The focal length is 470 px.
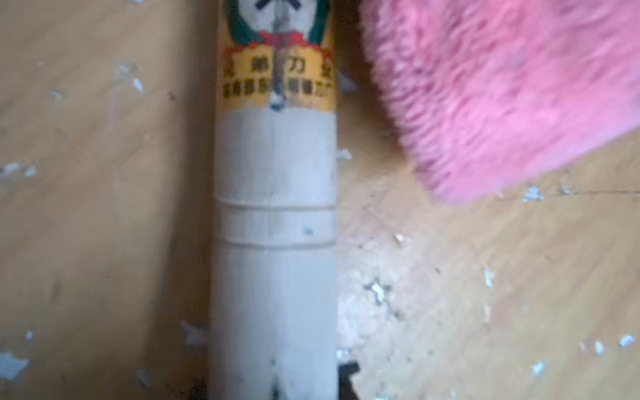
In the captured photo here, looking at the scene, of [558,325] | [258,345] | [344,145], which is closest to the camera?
[258,345]

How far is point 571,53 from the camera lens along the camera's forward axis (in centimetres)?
10.3

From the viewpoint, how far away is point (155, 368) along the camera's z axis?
0.096 metres

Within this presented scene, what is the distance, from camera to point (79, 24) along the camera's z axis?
3.41 inches

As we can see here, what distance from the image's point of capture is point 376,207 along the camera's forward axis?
4.39 inches

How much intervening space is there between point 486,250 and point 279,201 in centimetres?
6.2

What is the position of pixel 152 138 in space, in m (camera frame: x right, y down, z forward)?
(-0.035, -0.012, 0.093)

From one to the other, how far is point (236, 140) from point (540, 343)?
3.68 inches

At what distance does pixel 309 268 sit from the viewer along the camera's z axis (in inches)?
3.41

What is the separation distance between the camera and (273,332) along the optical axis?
0.084 m

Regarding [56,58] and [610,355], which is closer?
[56,58]

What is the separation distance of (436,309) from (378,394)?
0.023 m

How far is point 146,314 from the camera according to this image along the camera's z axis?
9.5 centimetres

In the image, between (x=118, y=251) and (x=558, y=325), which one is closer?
(x=118, y=251)

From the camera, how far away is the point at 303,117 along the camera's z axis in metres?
0.085

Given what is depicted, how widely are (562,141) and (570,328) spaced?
0.051 meters

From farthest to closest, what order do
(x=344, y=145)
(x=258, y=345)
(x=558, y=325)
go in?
(x=558, y=325) → (x=344, y=145) → (x=258, y=345)

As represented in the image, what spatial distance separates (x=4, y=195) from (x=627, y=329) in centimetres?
15.5

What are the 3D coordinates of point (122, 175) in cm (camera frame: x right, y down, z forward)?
(-4.1, -0.5, 9.2)

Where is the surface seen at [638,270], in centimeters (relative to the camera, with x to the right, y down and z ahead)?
(8.4, 1.6, 14.0)

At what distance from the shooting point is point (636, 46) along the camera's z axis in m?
0.106

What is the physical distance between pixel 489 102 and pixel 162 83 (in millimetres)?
67
